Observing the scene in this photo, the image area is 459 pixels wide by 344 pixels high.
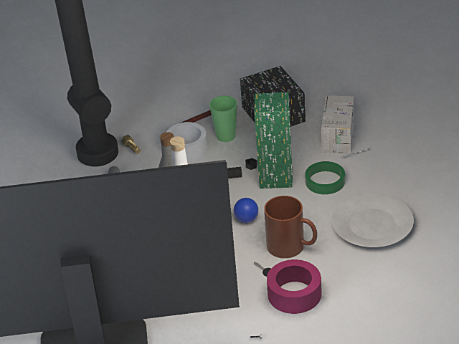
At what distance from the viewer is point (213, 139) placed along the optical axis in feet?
10.402

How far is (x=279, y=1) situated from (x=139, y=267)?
4.471ft

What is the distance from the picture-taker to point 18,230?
2406mm

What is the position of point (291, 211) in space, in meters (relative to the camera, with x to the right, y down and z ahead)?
(0.136, 0.086, 2.838)

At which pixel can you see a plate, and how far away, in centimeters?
(372, 220), 289.5 centimeters

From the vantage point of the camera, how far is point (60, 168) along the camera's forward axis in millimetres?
3123

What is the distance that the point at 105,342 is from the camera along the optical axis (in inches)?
102.14

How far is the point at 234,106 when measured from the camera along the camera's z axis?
10.286 ft

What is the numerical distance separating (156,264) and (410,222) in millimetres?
658

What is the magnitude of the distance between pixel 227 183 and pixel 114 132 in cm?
88.6

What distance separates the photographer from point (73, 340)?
2.663m

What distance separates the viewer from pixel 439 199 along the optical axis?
9.648 feet

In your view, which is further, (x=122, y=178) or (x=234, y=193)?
(x=234, y=193)

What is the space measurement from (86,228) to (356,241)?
68.3cm

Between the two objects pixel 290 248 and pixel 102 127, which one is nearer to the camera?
pixel 290 248

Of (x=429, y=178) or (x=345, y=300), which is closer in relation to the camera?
(x=345, y=300)

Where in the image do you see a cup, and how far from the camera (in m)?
(224, 117), 3.100 m

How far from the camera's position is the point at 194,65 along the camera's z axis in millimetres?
3423

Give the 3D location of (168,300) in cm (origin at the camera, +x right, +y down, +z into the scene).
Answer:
(-12.2, 25.5, 256.1)
